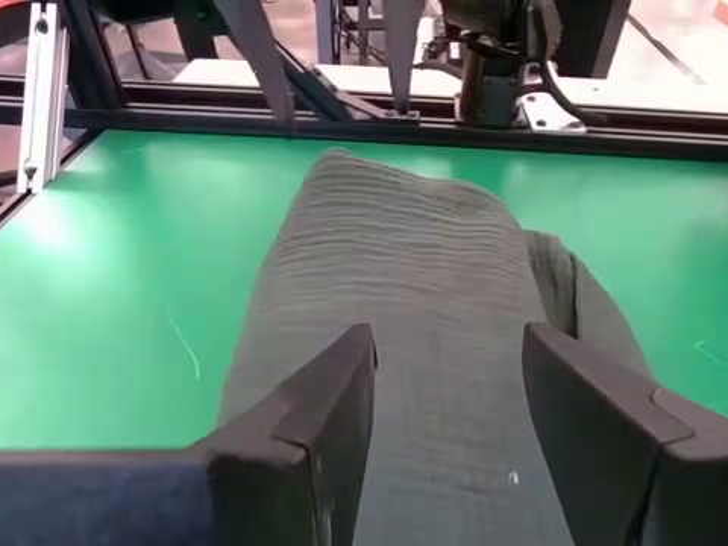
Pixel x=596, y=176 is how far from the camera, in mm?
405 millimeters or so.
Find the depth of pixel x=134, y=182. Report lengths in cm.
It's about 40.8 centimeters away.
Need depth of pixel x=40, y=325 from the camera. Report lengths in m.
It's roughly 0.300 meters from the lens.
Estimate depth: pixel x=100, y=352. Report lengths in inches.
Its depth is about 11.2 inches.
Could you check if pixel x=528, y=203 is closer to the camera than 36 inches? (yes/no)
Yes.
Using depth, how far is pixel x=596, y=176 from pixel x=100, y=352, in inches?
Looks like 15.2 inches.
